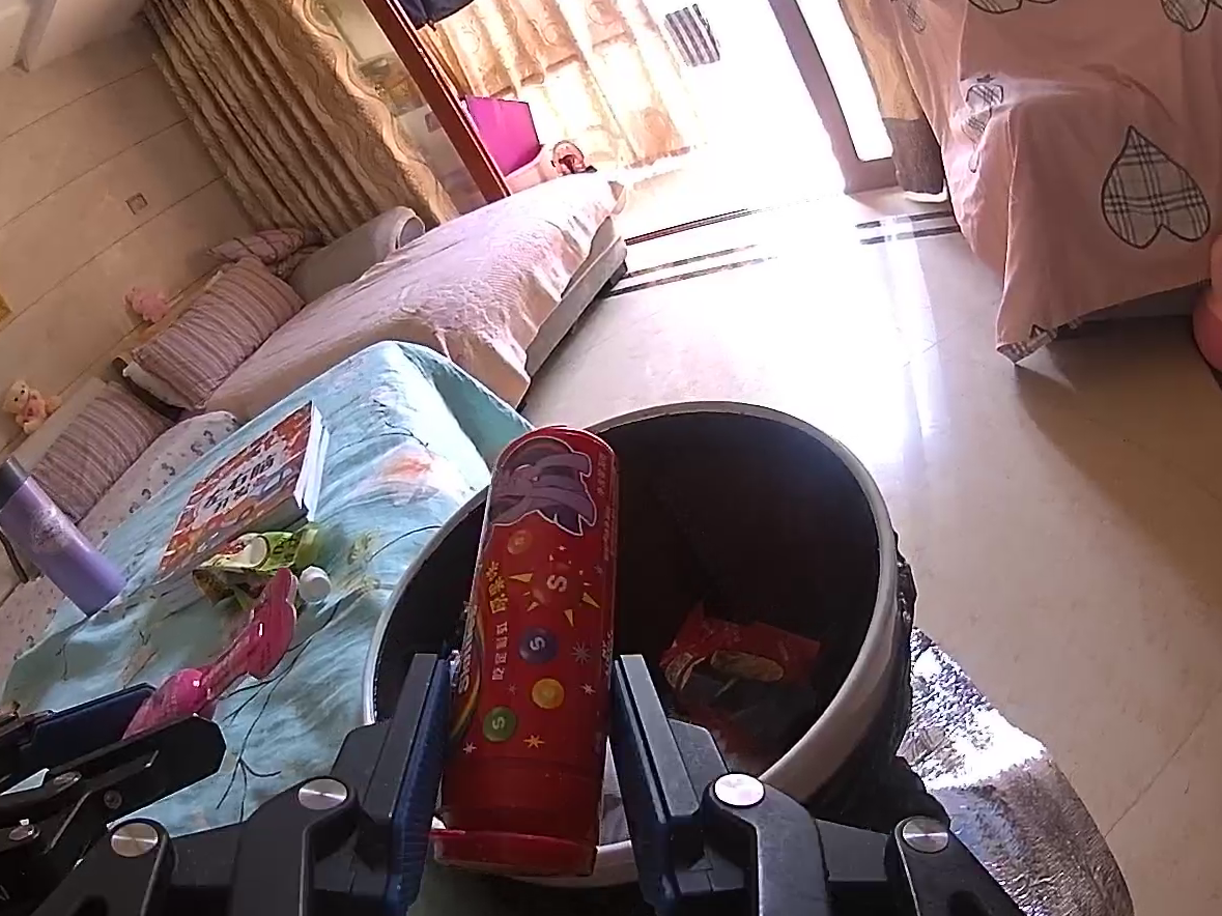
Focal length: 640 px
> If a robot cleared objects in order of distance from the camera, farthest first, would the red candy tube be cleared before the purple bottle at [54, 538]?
No.
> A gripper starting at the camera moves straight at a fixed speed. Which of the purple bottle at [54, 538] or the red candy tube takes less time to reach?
The red candy tube.
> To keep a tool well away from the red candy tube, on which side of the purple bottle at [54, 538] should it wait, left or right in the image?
Left.
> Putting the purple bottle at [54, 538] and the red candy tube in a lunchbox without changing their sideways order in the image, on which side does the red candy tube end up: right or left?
Right.
